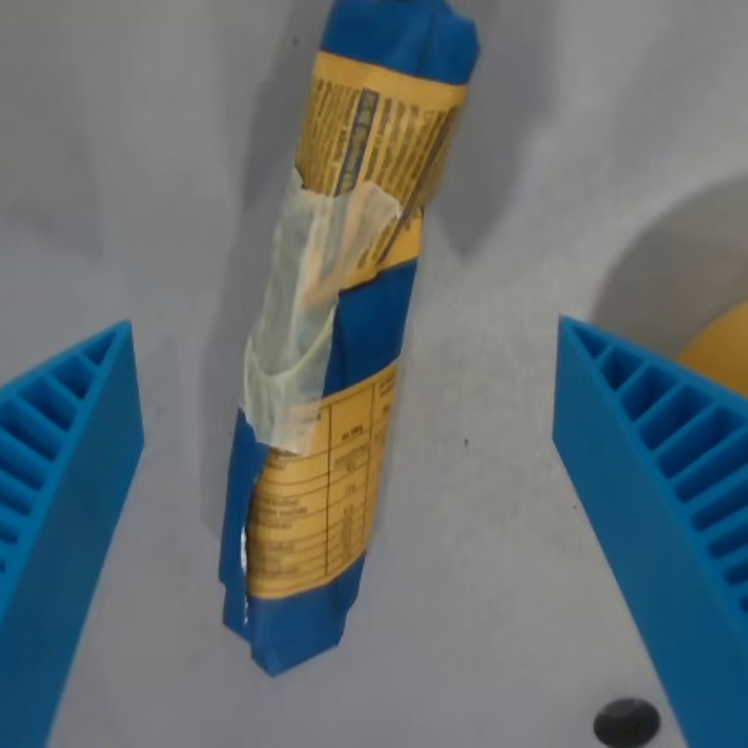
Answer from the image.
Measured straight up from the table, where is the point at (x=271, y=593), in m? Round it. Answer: 0.04 metres
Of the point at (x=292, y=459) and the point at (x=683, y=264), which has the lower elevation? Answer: The point at (x=683, y=264)
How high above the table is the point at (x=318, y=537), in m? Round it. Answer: 0.03 metres
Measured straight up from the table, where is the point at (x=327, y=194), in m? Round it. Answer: 0.03 metres
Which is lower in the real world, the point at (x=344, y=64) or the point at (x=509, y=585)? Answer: The point at (x=509, y=585)
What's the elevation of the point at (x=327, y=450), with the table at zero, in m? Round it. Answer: 0.03 metres
